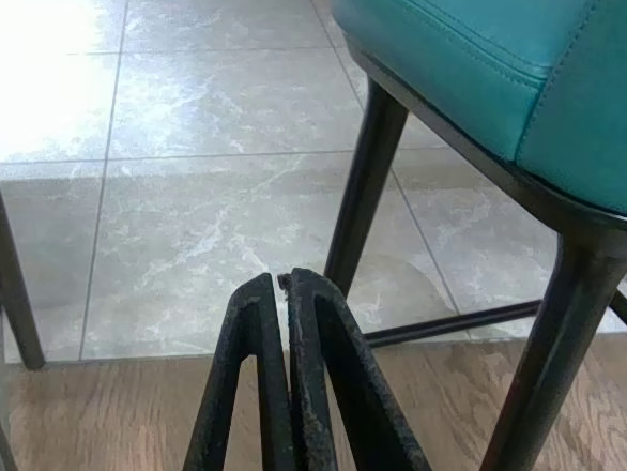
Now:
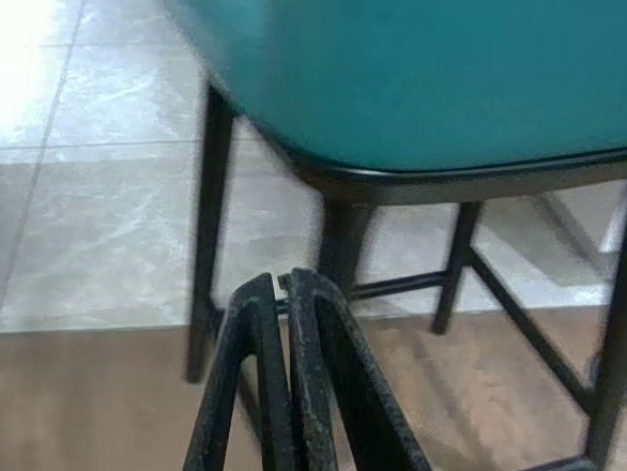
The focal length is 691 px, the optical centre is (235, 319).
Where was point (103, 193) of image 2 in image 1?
[175, 209]
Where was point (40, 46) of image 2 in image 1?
[87, 54]
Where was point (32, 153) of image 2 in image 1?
[96, 167]
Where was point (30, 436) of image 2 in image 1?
out of view
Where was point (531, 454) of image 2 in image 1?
out of view
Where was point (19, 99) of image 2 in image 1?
[75, 109]
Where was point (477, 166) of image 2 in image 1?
out of view
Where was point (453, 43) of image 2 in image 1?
out of view
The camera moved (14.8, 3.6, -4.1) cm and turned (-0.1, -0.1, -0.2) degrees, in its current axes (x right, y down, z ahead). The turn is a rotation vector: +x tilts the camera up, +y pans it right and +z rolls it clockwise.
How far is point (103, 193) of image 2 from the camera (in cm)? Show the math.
Same point in image 1: (175, 209)
Lens distortion: small
Corrected for the turn = (175, 209) rotated by (0.1, 0.1, 0.2) degrees = (177, 208)
Parallax in x = 177 - 103 = 74 px
Pixels from centre = 177 - 235 = -58 px
Depth = (focal length × move right - pixels from centre × move ahead) / parallax = (691 × 14.8 - (-58) × (-4.1)) / 74 = (10226.8 - 237.8) / 74 = 9989 / 74 = 135.0 cm
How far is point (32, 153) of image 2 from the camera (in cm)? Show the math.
Same point in image 1: (96, 167)
Lens distortion: small
Corrected for the turn = (96, 167) rotated by (0.1, 0.1, 0.2) degrees = (98, 165)
Parallax in x = 98 - 32 = 66 px
Pixels from centre = 98 - 235 = -137 px
Depth = (focal length × move right - pixels from centre × move ahead) / parallax = (691 × 14.8 - (-137) × (-4.1)) / 66 = (10226.8 - 561.7) / 66 = 9665.1 / 66 = 146.4 cm
